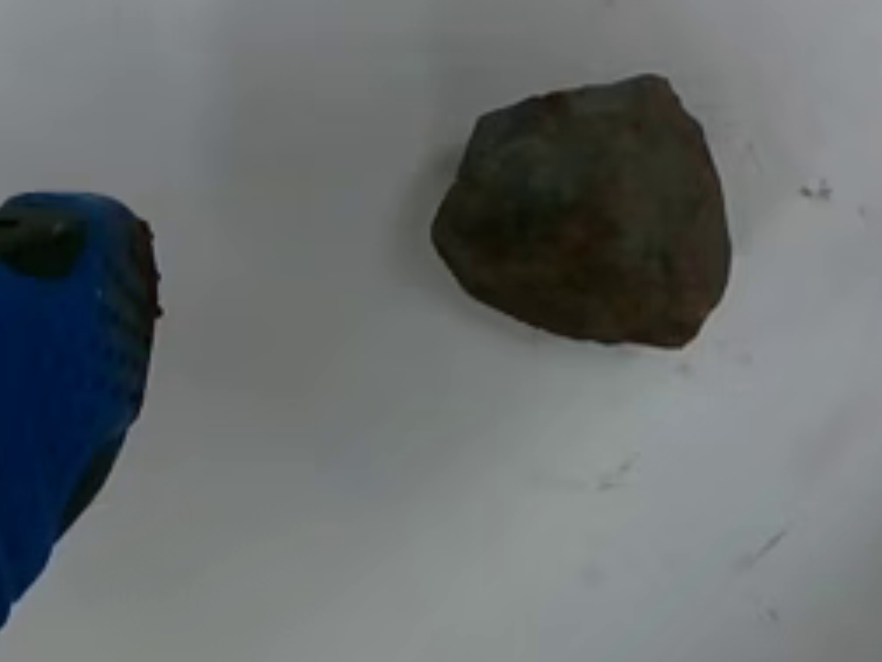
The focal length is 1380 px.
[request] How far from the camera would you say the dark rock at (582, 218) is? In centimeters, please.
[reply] 11.0
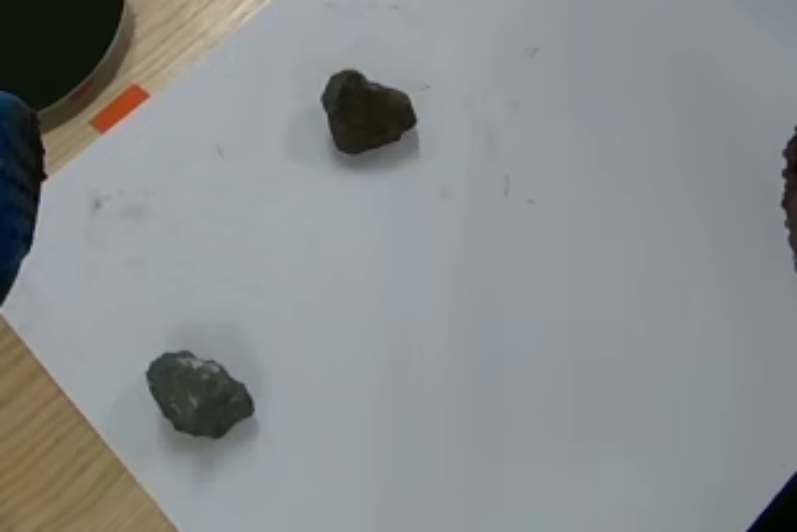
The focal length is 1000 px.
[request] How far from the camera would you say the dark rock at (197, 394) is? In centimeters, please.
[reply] 26.0
